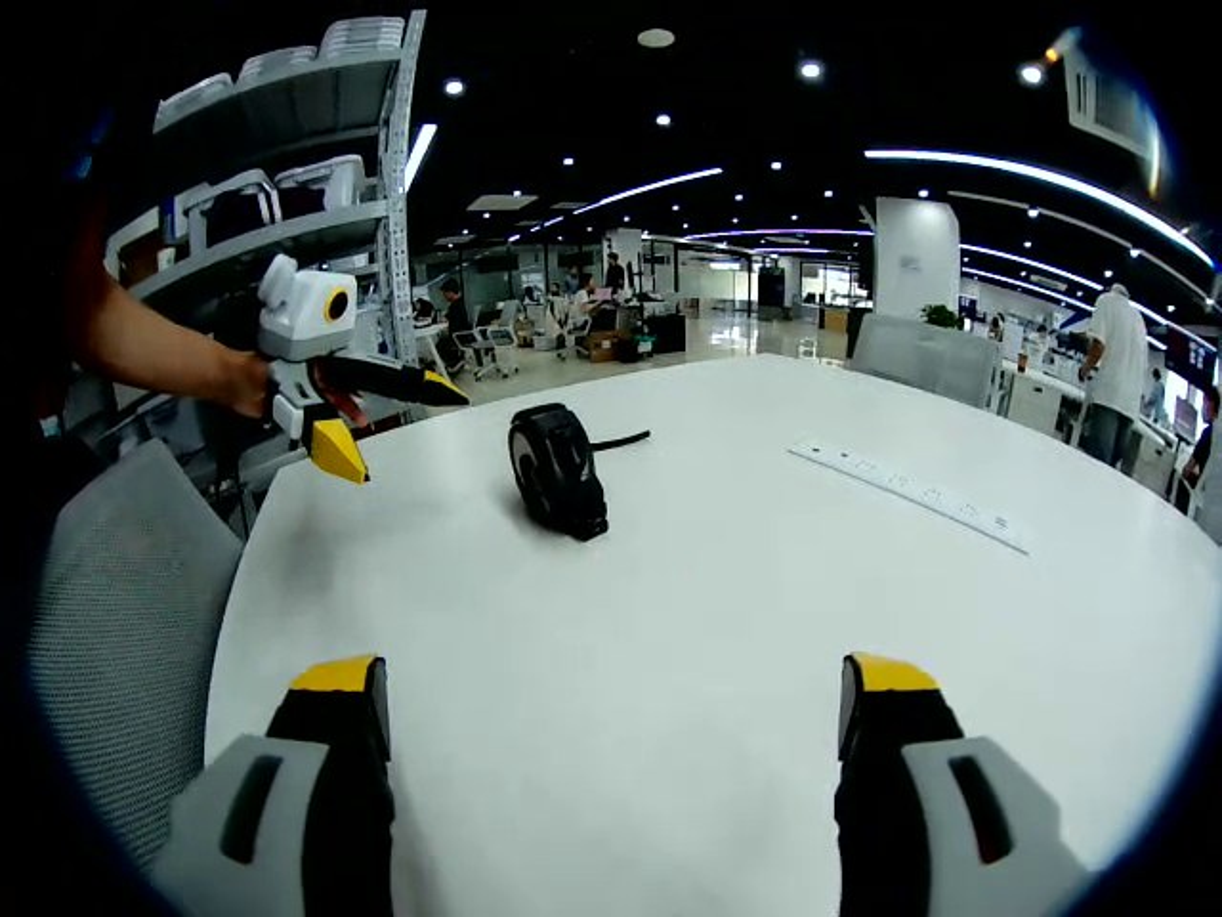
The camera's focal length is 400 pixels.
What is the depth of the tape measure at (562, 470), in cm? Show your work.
Real span: about 8.2 cm
Edges: (543, 524), (580, 425)
Span in pixels = sqrt((580 - 543)^2 + (524 - 425)^2) = 106 px
Distance from the camera = focal length * real span / span in pixels = 400 * 8.2 / 106 = 30.9 cm
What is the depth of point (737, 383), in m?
0.717
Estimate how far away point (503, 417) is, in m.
0.577
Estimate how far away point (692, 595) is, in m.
0.237
